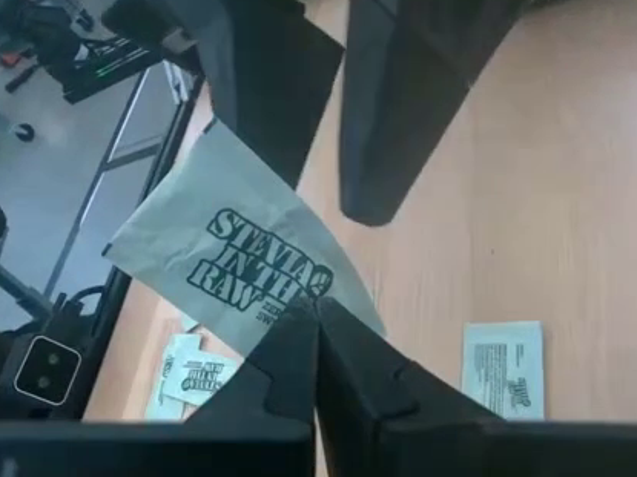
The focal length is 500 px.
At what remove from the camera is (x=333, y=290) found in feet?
0.360

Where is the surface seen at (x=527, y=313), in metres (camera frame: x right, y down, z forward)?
(0.099, 0.036, 0.250)

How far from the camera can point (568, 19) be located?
337 millimetres

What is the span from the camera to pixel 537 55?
33.3 cm

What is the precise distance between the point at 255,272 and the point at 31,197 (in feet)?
10.965

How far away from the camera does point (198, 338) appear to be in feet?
1.115

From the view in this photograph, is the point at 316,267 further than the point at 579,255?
No

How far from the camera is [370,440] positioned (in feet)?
0.214

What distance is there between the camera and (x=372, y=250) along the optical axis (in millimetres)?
313

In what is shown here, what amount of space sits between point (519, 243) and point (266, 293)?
20.2 cm

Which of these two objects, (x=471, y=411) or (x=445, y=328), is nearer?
(x=471, y=411)

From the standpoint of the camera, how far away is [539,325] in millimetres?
243

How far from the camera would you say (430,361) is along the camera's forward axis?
0.846ft

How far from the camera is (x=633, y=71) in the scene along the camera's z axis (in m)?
0.294

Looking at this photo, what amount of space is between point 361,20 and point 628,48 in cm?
27.4

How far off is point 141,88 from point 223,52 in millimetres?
3097

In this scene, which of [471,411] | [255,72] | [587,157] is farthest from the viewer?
[587,157]

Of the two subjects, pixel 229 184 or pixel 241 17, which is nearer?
pixel 229 184

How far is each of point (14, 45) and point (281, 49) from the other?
26.80 inches

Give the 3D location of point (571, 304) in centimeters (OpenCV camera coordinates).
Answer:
(11.5, 3.1, 24.3)

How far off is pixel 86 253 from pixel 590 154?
2291 millimetres

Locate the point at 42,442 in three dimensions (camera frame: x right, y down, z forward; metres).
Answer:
(-0.019, 0.014, 0.031)

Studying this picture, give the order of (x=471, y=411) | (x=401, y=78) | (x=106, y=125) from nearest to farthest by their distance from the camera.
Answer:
(x=471, y=411), (x=401, y=78), (x=106, y=125)
